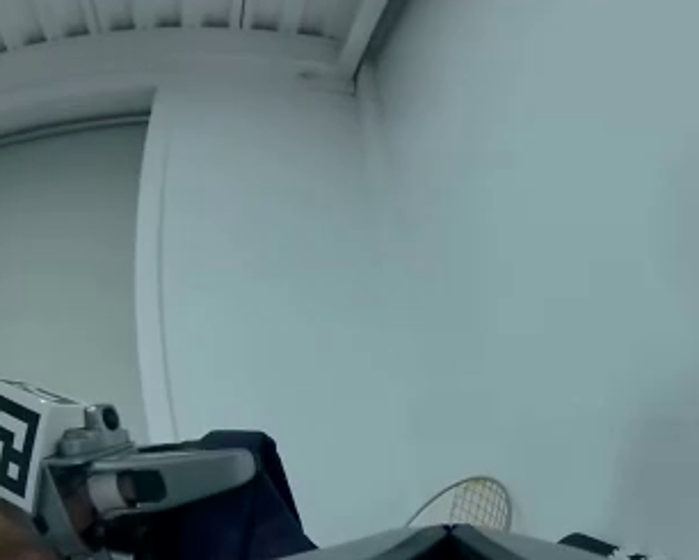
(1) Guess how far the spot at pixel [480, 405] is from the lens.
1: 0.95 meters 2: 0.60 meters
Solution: 1
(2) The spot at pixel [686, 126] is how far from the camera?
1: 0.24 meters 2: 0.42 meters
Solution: 2
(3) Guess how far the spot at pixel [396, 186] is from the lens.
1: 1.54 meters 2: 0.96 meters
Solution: 1
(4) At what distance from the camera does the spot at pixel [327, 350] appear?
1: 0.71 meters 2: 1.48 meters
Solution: 2
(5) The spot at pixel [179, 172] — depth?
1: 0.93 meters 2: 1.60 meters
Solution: 2
